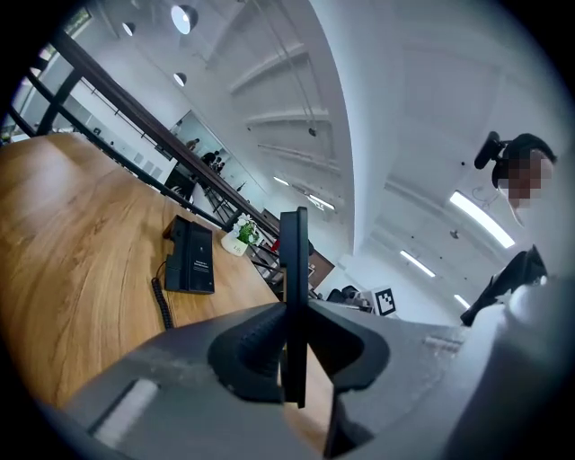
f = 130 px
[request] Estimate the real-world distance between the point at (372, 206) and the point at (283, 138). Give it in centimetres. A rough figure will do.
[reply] About 321 cm.
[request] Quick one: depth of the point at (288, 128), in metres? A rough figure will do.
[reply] Somewhere near 3.13 m.
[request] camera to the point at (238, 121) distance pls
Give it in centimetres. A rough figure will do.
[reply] 397 cm.
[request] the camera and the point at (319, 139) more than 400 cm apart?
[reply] No
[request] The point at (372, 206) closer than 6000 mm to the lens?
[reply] Yes
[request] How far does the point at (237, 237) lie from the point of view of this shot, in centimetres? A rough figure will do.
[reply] Around 61 cm.
